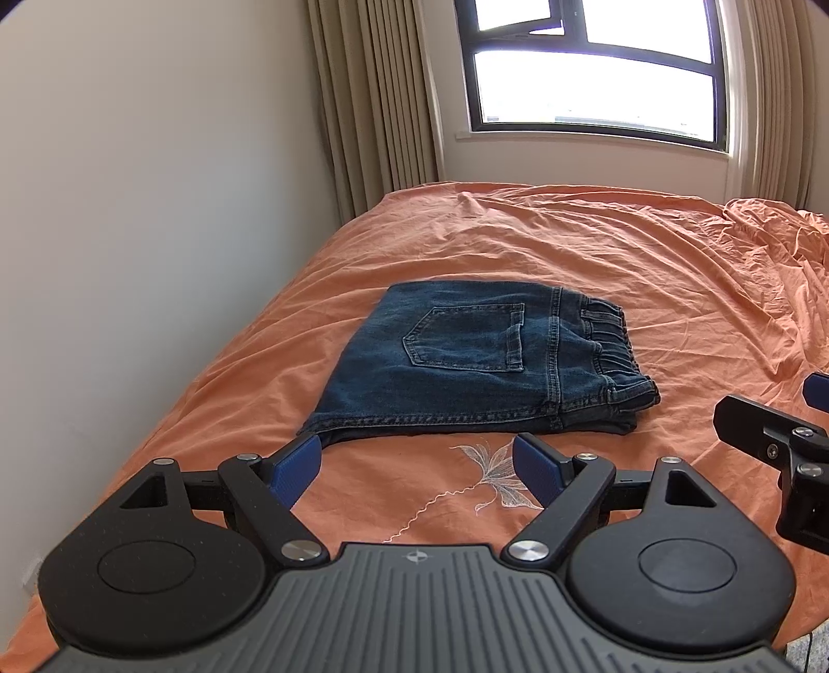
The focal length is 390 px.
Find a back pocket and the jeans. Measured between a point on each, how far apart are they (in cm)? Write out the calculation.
Back pocket: at (479, 337), depth ≈ 41.5 cm
Jeans: at (447, 356), depth ≈ 38.4 cm
Gap across the image ≈ 4.2 cm
Depth gap = 41.5 - 38.4 = 3.1 cm
Straight-line distance = √(gap across the image² + depth gap²) = √(4.2² + 3.1²) = 5.2 cm
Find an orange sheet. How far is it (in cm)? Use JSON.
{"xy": [724, 293], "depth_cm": 49.5}
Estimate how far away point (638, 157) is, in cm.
143.5
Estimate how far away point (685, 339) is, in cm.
41.8
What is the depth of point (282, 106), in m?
1.238
